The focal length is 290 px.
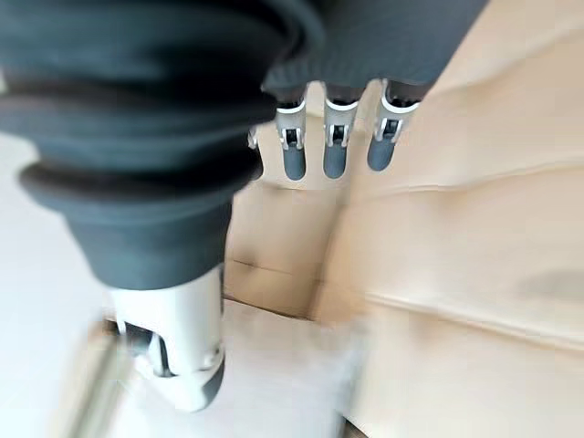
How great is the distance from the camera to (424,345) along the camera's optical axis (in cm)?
37.8

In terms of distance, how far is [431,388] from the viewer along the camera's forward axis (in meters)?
0.355

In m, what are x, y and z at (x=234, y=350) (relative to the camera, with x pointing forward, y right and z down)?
(0.488, -0.074, 0.200)

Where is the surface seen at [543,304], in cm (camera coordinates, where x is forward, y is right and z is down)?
(28.3, 26.1, 7.1)

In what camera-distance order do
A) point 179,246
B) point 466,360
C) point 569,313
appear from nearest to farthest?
1. point 179,246
2. point 569,313
3. point 466,360

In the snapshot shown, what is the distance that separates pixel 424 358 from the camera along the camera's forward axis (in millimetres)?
373

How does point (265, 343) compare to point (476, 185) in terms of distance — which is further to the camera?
point (265, 343)

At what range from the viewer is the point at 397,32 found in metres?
0.062

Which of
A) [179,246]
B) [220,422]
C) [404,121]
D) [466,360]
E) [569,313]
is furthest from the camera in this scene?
[220,422]

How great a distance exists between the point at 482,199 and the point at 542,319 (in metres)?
0.157

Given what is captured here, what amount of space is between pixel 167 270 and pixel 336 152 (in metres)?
0.140

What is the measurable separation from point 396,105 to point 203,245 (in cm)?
10.7

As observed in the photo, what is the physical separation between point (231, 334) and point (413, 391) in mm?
297

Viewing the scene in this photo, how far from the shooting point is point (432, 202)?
0.433m

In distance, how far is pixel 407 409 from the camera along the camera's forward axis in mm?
372

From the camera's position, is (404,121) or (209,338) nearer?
(209,338)

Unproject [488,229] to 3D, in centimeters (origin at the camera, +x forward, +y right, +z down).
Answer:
(35.1, 25.5, -0.4)

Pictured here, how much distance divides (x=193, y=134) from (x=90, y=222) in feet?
0.085

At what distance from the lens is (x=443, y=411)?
0.334 metres

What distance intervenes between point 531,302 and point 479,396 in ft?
0.370

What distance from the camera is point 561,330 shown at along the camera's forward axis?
0.866ft

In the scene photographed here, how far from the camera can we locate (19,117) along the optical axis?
0.151 feet

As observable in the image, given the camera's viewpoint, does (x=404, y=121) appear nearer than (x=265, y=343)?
Yes
